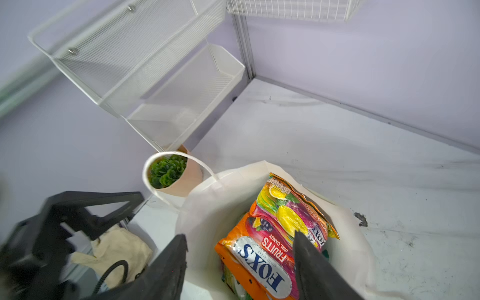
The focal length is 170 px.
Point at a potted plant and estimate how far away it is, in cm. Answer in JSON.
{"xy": [174, 173], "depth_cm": 46.1}
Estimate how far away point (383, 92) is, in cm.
46.1
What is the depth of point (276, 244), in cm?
24.0
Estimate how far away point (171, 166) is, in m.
0.477
